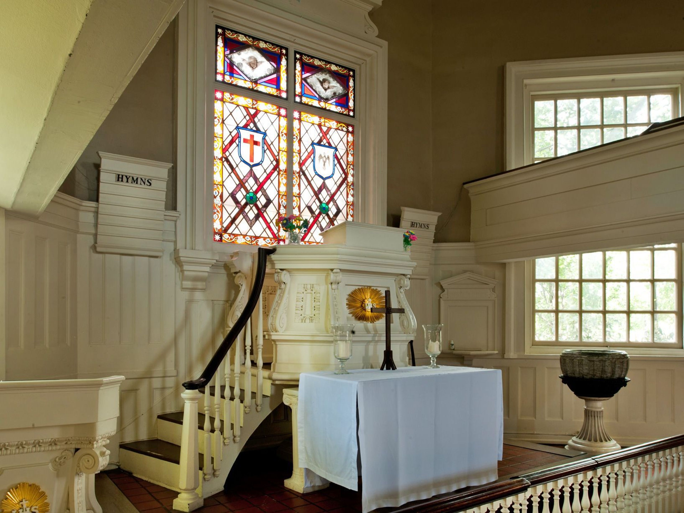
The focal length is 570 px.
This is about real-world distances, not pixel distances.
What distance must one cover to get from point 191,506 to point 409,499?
49.1 inches

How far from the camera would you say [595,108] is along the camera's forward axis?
6129 millimetres

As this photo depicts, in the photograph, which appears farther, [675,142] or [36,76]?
[675,142]

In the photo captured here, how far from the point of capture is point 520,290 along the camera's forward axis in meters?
5.92

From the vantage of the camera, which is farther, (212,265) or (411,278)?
(411,278)

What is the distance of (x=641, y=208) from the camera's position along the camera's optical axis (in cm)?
455

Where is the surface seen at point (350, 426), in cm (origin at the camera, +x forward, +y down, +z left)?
(319, 95, -5)

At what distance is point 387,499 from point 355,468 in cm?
25

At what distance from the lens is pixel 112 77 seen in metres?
1.63

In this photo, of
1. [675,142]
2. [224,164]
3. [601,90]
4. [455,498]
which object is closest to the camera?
[455,498]

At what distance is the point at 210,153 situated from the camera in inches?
196

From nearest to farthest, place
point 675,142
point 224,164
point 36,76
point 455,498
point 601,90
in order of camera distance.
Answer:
point 36,76, point 455,498, point 675,142, point 224,164, point 601,90

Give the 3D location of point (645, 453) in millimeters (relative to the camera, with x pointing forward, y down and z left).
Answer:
(3314, 1145, -1767)

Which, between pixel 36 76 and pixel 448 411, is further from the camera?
pixel 448 411

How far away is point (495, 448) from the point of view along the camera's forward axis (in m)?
3.75

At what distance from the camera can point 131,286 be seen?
14.4ft

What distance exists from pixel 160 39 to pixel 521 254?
3797 mm

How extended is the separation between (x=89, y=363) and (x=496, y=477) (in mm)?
2948

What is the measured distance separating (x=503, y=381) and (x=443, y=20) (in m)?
4.10

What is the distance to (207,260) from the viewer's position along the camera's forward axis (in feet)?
15.3

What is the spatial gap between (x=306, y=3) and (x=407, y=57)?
1.36 metres

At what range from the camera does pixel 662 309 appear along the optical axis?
18.4 feet

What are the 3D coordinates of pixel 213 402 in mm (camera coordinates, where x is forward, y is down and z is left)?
(4309, 1101, 970)
